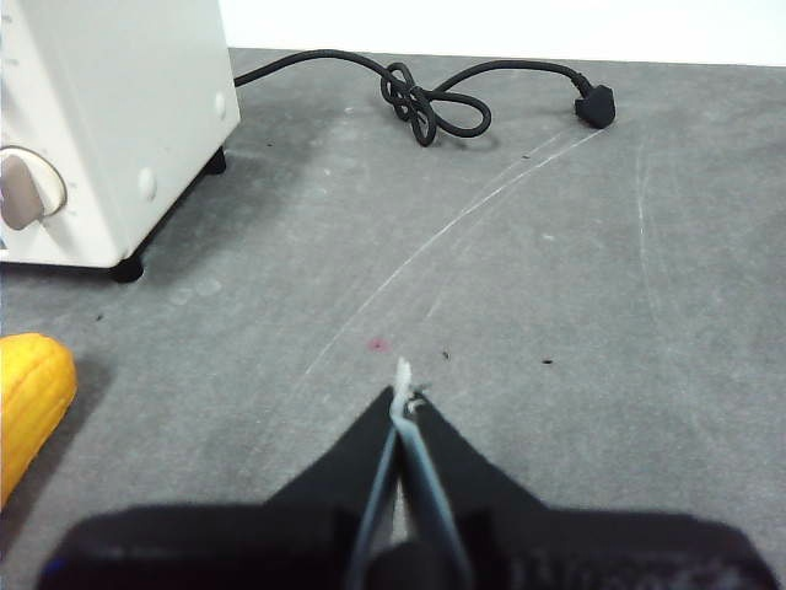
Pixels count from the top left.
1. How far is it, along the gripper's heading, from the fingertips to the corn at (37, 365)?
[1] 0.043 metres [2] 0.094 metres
[2] 0.094 metres
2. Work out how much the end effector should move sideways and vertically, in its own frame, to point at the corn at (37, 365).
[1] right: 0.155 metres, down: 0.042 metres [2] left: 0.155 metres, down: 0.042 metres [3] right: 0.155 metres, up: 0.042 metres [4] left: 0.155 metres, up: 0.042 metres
[2] left: 0.155 metres, down: 0.042 metres
